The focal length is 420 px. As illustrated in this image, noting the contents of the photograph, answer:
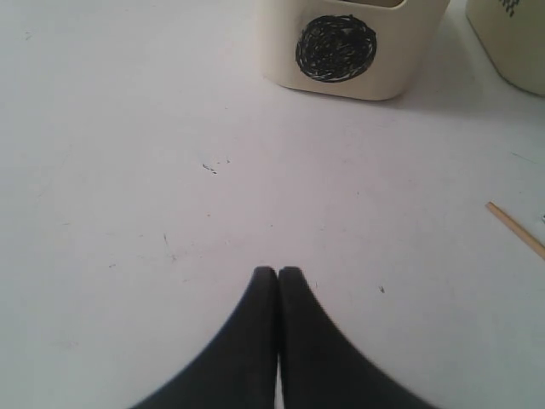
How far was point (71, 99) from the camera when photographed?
352 mm

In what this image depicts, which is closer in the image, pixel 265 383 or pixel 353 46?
pixel 265 383

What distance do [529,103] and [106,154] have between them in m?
0.41

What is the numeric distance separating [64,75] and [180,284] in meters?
0.24

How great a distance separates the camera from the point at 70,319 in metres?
0.22

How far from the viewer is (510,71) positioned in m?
0.43

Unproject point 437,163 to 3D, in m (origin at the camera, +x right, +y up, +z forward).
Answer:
(0.138, 0.019, 0.350)

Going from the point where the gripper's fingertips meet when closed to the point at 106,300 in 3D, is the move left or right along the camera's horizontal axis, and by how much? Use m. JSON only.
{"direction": "left", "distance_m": 0.091}

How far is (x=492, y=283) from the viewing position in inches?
10.58

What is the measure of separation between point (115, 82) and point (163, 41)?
89 millimetres

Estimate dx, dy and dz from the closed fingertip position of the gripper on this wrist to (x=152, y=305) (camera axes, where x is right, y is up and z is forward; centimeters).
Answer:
(-6.6, -3.3, 11.0)

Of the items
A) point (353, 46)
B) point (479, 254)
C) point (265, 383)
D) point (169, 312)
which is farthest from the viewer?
point (353, 46)

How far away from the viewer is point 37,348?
20.7cm

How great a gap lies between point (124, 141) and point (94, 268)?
0.377ft

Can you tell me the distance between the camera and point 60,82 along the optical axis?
0.37 meters

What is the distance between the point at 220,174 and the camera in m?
0.31

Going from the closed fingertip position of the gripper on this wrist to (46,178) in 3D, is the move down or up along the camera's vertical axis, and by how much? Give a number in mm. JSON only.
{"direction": "up", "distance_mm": 37}

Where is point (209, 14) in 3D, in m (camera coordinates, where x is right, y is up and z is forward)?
(-0.072, 0.201, 0.496)

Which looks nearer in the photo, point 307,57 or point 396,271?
point 396,271

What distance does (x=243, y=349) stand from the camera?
0.249 feet

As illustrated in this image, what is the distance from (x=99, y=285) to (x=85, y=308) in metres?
0.01

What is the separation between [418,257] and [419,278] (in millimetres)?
16

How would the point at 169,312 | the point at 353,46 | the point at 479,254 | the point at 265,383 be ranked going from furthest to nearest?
the point at 353,46
the point at 479,254
the point at 169,312
the point at 265,383

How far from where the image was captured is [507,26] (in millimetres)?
434

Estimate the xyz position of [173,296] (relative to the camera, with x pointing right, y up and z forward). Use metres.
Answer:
(-0.055, -0.062, 0.235)

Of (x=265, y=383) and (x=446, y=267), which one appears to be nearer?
(x=265, y=383)

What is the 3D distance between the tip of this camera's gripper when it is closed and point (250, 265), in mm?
138
